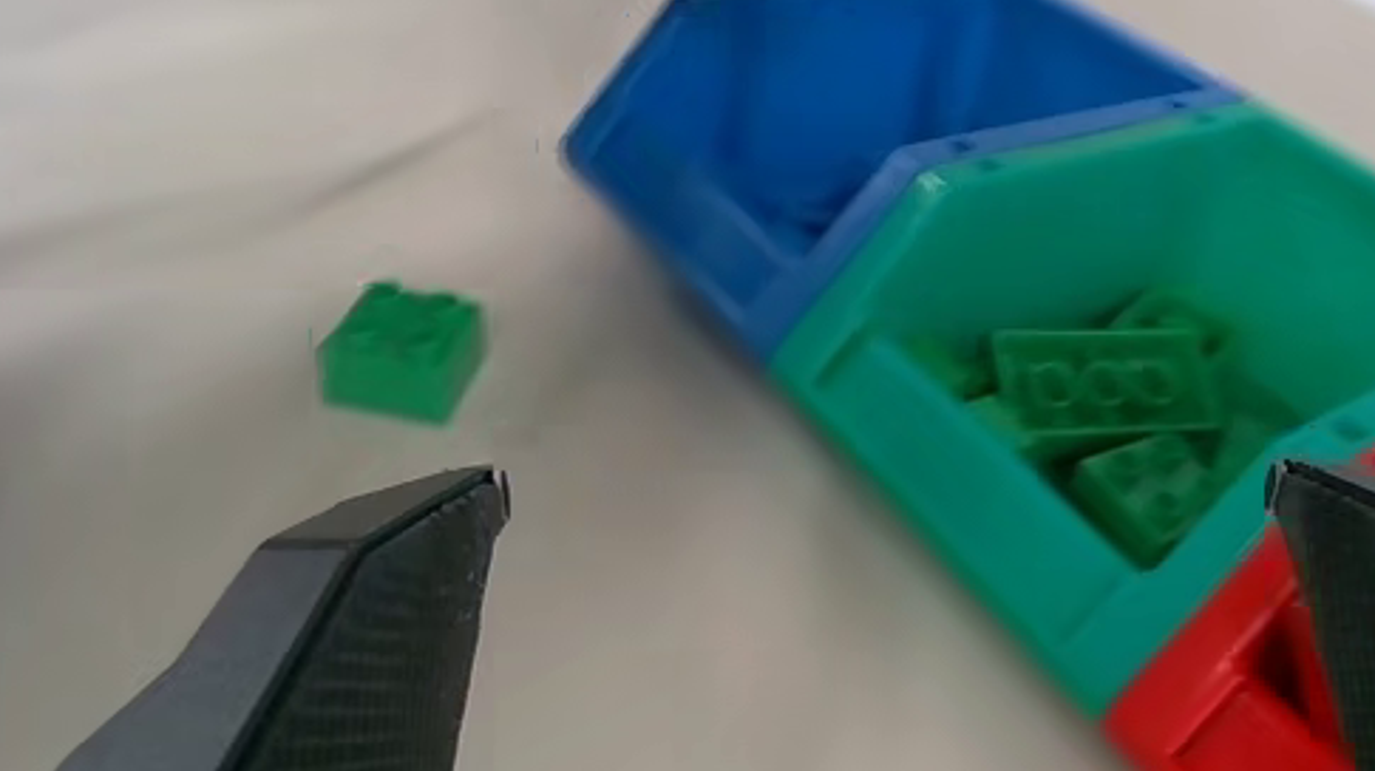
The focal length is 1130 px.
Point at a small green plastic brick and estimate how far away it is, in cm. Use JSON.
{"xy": [406, 352], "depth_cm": 28.4}
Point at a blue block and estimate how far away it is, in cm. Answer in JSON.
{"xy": [764, 126], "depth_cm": 37.4}
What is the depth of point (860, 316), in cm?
27.6
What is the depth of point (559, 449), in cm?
29.2
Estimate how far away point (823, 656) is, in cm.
25.3
